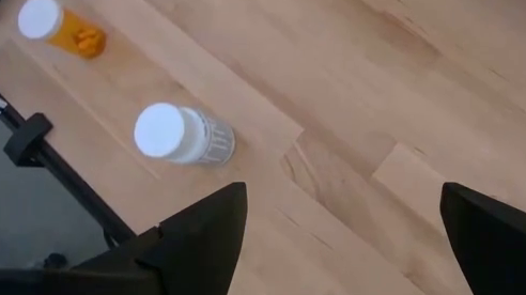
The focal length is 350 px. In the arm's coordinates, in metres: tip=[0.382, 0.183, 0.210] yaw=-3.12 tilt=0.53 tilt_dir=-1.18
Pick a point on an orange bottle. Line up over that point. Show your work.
Orange bottle: pixel (50, 25)
Where the gripper would land: (375, 185)
Error right in the picture ≈ -0.305 m
Error up in the picture ≈ 0.154 m
Picture right, in the arm's axes = (cos(yaw), sin(yaw)) = (cos(-3.12), sin(-3.12)) = (-1.000, -0.022)
Picture up, in the arm's axes = (-sin(yaw), cos(yaw)) = (0.022, -1.000)
Move = error right · picture right + error up · picture up = -0.305 · (-1.000, -0.022) + 0.154 · (0.022, -1.000) = (0.308, -0.147) m
Target = tip + move = (0.382, 0.183) + (0.308, -0.147) = (0.690, 0.036) m
Distance to move = √(0.308² + (-0.147)²) = 0.341 m
Lined up before moving (within 0.02 m)? 0.341 ≥ 0.02, so no
